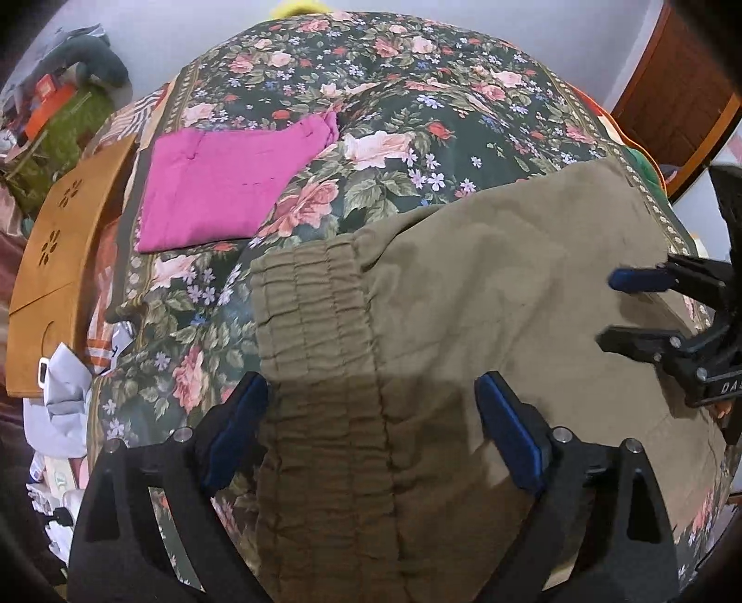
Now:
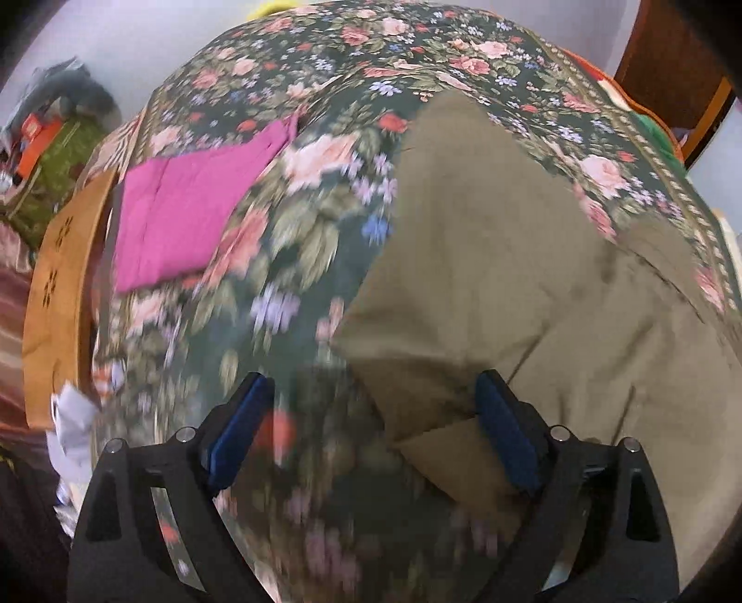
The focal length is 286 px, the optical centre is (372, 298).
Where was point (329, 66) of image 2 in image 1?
[361, 73]
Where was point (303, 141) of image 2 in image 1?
[360, 132]
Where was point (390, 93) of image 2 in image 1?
[434, 106]
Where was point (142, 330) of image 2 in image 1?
[170, 285]
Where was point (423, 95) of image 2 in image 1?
[461, 112]
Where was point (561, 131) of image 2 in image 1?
[563, 157]
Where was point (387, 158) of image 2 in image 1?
[435, 158]
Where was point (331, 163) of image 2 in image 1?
[392, 152]
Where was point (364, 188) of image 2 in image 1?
[417, 177]
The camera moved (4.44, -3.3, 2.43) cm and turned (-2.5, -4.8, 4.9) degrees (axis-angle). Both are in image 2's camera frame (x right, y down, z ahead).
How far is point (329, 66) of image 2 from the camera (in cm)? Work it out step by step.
In image 1: (361, 73)
Lens distortion: too large to triangulate
Depth ≈ 32.6 cm
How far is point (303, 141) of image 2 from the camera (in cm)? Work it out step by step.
In image 1: (360, 132)
Lens distortion: too large to triangulate
Depth ≈ 17.6 cm
